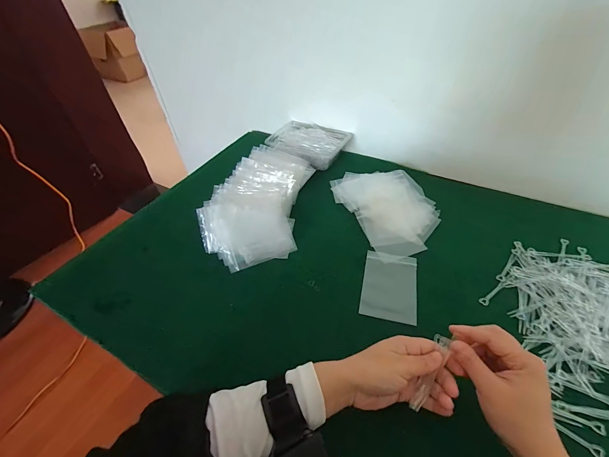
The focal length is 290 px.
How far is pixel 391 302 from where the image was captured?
43.4cm

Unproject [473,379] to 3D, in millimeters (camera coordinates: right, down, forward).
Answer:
(168, 150, 291)

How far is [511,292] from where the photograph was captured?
435mm

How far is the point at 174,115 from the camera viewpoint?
38.66 inches

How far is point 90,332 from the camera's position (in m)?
0.44

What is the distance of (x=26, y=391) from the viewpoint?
40.84 inches

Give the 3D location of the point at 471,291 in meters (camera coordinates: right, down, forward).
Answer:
(0.253, 0.096, 0.441)

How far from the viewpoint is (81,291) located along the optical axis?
531 millimetres

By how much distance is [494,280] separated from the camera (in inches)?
17.81

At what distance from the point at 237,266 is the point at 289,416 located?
258mm

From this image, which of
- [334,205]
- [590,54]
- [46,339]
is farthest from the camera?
[46,339]

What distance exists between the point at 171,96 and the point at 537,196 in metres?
1.13

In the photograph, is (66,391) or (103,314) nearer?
(103,314)

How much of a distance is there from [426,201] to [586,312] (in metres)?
0.28

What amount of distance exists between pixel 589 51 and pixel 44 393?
6.274 feet

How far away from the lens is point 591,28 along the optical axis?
2.169ft

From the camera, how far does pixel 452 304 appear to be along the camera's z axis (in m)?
0.43

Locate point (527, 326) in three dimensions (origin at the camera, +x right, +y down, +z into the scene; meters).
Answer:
(0.303, 0.134, 0.398)

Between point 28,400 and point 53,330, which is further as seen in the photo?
point 53,330

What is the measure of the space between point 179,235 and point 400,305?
20.31 inches

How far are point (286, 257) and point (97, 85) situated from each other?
154.0 centimetres

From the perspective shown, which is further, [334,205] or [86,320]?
[334,205]

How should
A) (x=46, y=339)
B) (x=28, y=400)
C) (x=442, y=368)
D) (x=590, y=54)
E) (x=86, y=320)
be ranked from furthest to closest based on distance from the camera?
(x=46, y=339)
(x=28, y=400)
(x=590, y=54)
(x=86, y=320)
(x=442, y=368)
